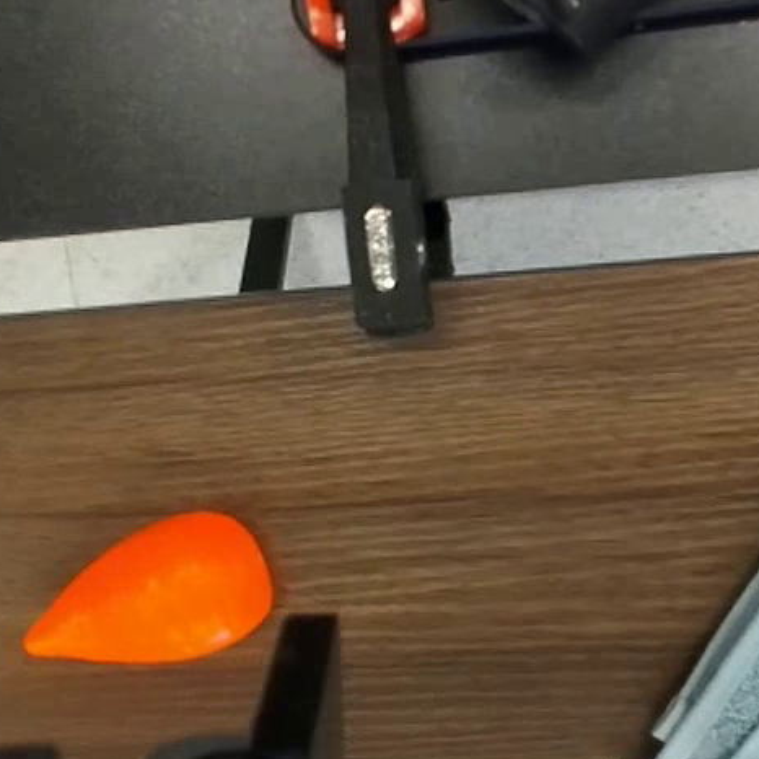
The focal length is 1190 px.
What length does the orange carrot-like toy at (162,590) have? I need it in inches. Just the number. 2.9
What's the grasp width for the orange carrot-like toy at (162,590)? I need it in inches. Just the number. 1.5
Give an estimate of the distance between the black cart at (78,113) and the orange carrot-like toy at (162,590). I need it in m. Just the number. 0.141
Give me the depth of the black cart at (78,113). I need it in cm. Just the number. 34.8
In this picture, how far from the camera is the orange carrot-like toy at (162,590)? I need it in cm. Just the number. 33.7
